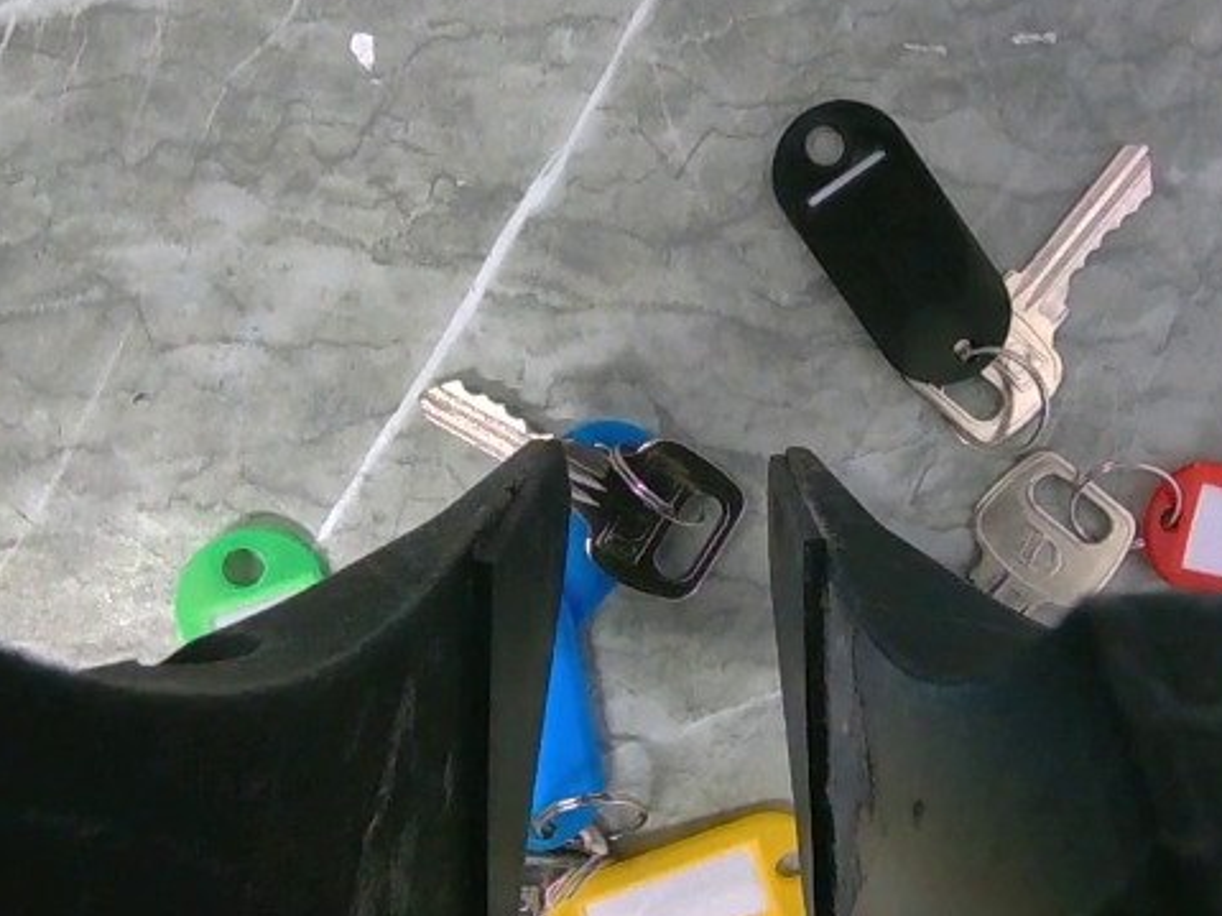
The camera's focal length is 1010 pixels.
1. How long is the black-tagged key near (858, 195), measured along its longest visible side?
4.8 centimeters
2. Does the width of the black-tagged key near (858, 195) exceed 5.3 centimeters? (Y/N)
N
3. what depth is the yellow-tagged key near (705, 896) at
16.7 centimeters
